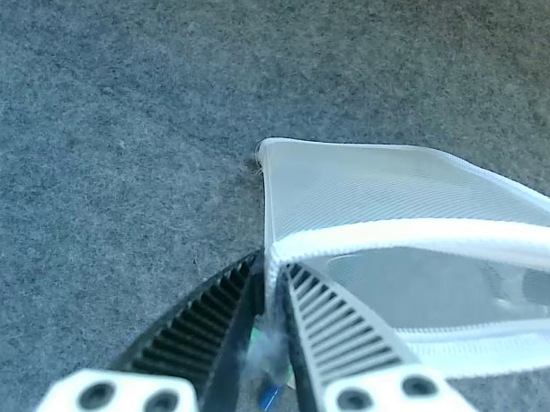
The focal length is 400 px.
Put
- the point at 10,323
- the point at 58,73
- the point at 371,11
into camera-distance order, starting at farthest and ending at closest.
the point at 371,11 > the point at 58,73 > the point at 10,323

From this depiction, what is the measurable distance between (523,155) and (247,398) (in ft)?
0.969

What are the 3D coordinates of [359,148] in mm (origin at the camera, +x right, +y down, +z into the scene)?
(66, -45, 316)

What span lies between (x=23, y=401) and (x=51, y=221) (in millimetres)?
118

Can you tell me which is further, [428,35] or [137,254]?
[428,35]

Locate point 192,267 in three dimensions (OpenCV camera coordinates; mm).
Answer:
(-59, 44, 293)

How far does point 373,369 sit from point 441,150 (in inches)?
11.48

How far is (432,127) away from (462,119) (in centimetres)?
2.9

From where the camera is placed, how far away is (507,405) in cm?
29.7

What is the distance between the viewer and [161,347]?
0.090m

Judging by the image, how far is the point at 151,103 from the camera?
313mm

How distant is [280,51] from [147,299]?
0.221 metres

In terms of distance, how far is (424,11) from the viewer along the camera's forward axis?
0.362m

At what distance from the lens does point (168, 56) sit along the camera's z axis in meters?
0.323

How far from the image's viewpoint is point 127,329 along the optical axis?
10.97 inches

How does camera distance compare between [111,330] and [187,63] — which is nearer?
[111,330]

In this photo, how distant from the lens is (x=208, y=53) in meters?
0.328

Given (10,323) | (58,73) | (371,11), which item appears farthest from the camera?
(371,11)

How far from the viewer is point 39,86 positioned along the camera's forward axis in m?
0.304

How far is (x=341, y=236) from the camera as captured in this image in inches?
4.82

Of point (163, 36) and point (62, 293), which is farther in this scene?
point (163, 36)

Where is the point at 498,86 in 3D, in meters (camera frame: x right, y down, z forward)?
(0.196, -0.105, 0.356)

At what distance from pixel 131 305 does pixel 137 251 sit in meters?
0.037
